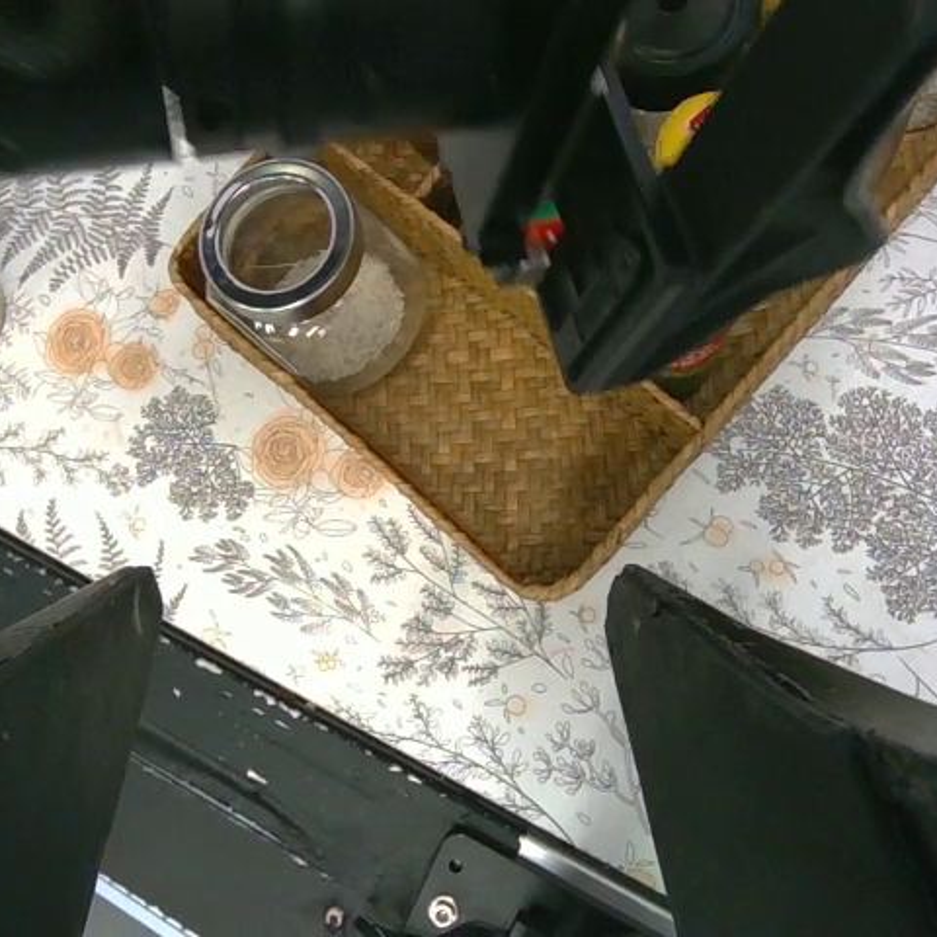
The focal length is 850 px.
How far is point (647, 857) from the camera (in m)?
0.377
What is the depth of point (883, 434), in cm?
38.7
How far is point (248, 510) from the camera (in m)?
0.445
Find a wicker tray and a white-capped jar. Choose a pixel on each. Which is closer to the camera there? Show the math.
Wicker tray: pixel (537, 467), depth ~ 41.7 cm
White-capped jar: pixel (315, 274), depth ~ 34.2 cm
Comparison: 34.2 < 41.7
Closer to the camera: white-capped jar
